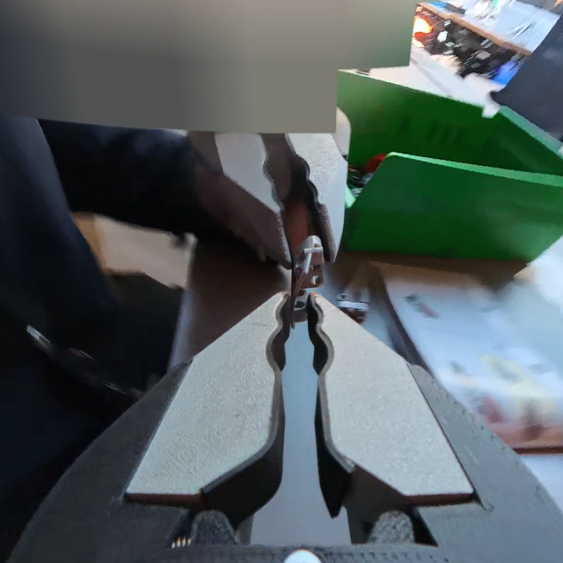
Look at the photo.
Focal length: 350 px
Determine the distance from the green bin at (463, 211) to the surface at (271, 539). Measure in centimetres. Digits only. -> 31.8
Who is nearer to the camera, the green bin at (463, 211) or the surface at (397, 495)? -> surface at (397, 495)
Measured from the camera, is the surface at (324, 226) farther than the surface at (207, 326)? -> no
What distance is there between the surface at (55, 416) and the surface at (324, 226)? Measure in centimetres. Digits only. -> 22.6
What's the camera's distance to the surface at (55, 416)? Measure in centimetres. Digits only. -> 24.3
